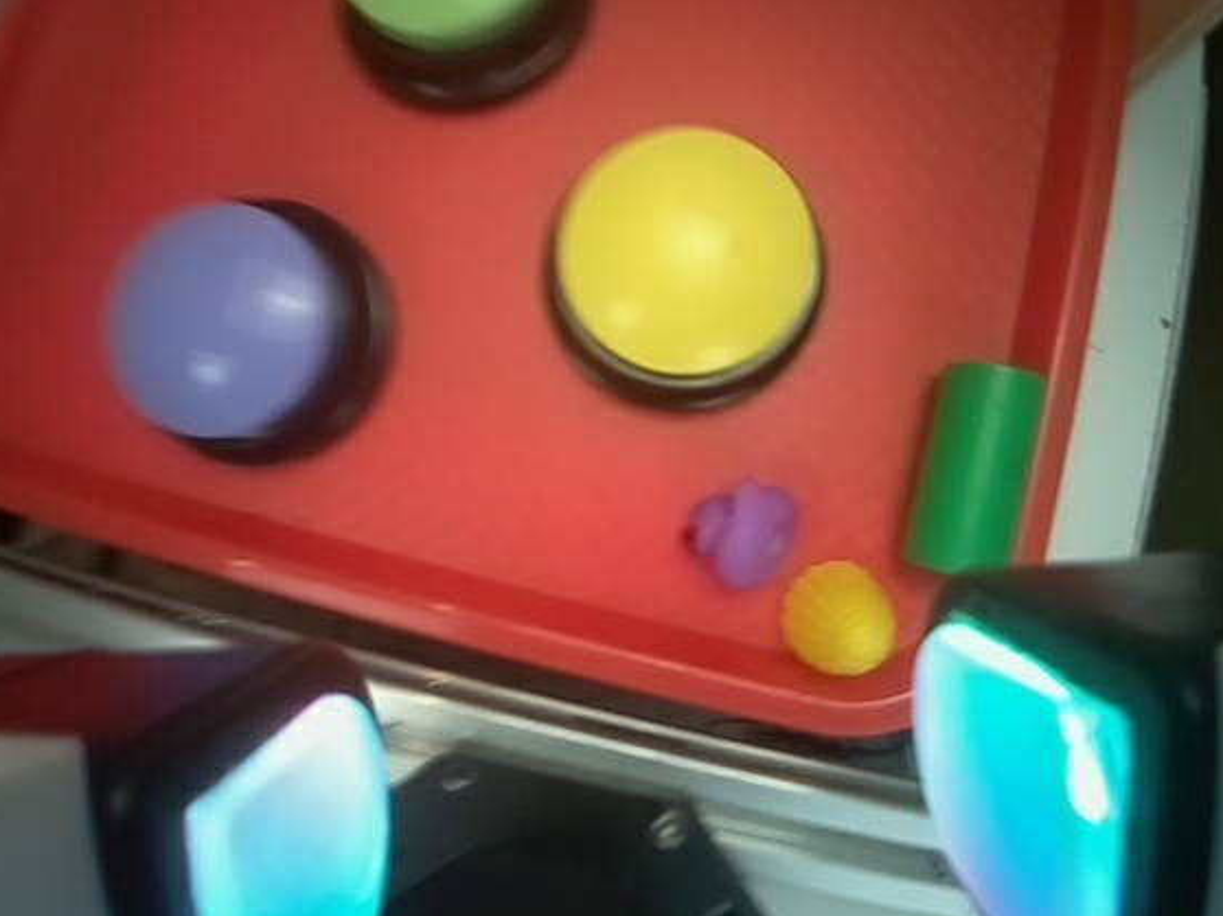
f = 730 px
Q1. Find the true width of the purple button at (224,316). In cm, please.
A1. 8.0 centimetres

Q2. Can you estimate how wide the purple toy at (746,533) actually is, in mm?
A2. 31 millimetres

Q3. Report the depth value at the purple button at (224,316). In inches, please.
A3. 7.9 inches

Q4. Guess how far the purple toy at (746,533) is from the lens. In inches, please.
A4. 8.0 inches

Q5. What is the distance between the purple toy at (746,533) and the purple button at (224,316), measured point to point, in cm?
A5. 16.1 centimetres

